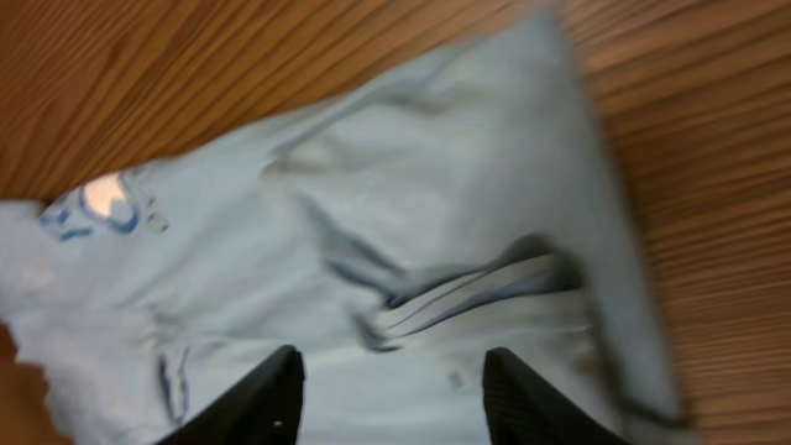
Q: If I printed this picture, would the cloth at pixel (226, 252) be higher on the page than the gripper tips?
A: Yes.
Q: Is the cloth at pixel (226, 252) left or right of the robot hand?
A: Left.
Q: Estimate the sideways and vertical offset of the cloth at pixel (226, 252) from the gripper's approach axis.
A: Left by 110 mm; down by 57 mm.
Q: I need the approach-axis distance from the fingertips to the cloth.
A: 158 mm.
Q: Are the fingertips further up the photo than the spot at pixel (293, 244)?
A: No.
